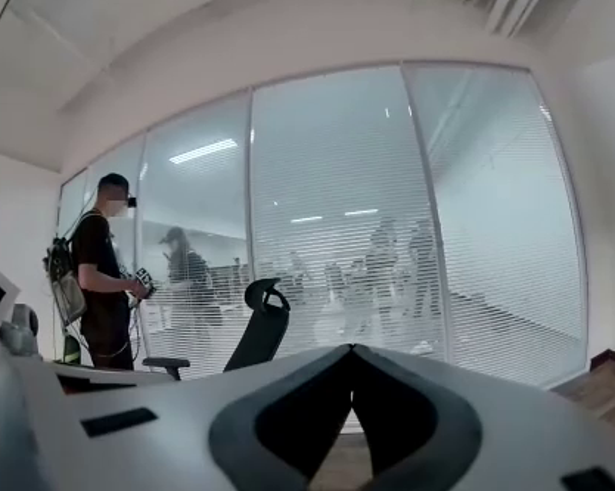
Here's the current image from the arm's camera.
Q: which one is more distant the figures at <370, 261> or the surface at <227, 176>
A: surface at <227, 176>
Q: distance from camera to the surface at <454, 316>? (Unit: centimeters) Just the number.
A: 101.1
Q: What is the depth value of the surface at <278, 319>? (Unit: centimeters) Just the number.
A: 87.8
Q: From this vantage point, how far off is the surface at <289, 56>? (Unit: centimeters) Just the number.
A: 136.5
Q: please estimate depth for the surface at <409, 164>
(Unit: centimeters) Just the number.
A: 112.2
Q: From this vantage point, how far off is the surface at <267, 213>? (Unit: centimeters) Just the number.
A: 133.1
Q: Distance from the surface at <362, 102> to the figures at <370, 261>? (Unit: centimeters) Just the number.
A: 99.9
Q: Along the viewing direction, how far away is the surface at <362, 102>? (Unit: centimeters) Just the number.
A: 121.7
